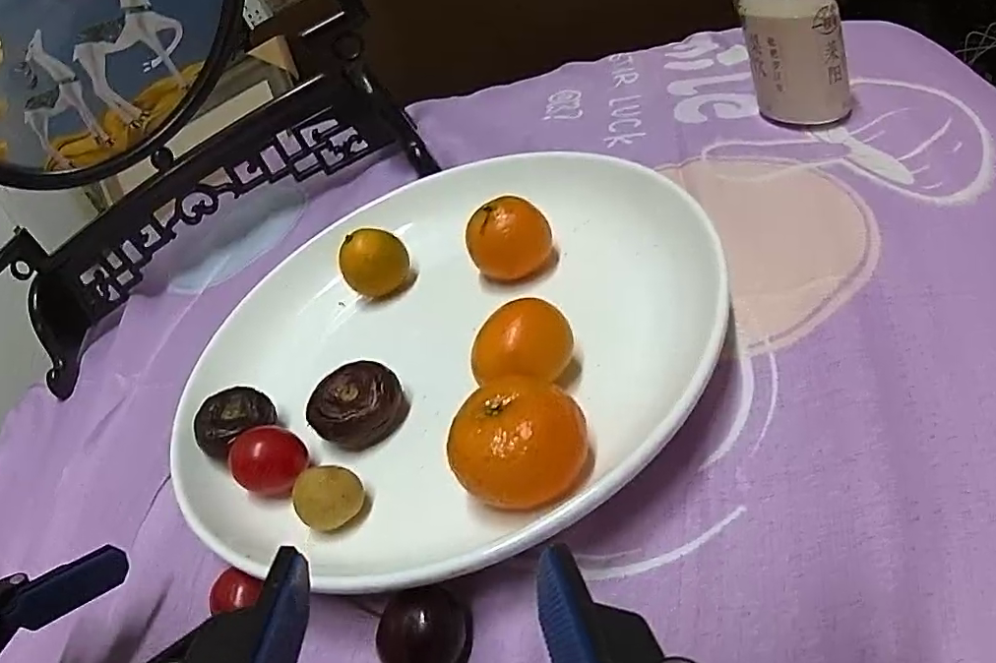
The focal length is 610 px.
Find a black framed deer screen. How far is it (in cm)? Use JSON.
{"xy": [73, 13], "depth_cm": 33.1}
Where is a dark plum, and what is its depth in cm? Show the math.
Location: (424, 632)
Edges: (378, 623), (473, 645)
Size in pixels = sqrt((473 - 378)**2 + (645 - 623)**2) = 98 px
Real size ~ 2.9 cm
Distance from the camera = focal length * real size / size in pixels = 610 * 2.9 / 98 = 18.1 cm
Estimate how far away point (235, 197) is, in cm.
47.9
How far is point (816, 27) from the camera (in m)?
0.23
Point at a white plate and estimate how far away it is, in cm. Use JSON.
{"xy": [644, 278], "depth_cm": 24.6}
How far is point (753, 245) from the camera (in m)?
0.24
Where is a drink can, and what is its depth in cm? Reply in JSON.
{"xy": [796, 52], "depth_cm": 25.0}
